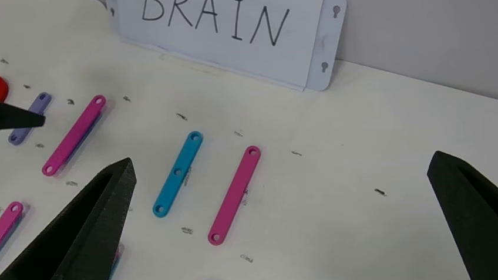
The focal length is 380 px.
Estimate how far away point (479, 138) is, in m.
0.441
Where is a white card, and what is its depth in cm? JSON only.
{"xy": [170, 21], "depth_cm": 52.7}
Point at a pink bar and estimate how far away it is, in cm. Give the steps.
Position in the image: (229, 206)
Endpoints: (213, 244), (255, 146)
Size in the image = sqrt((255 - 213)^2 + (244 - 146)^2) = 107 px
Real size: about 12.9 cm
Distance from the camera = focal length * real size / size in the image = 380 * 12.9 / 107 = 45.8 cm
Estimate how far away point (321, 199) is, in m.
0.435
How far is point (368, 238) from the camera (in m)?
0.410
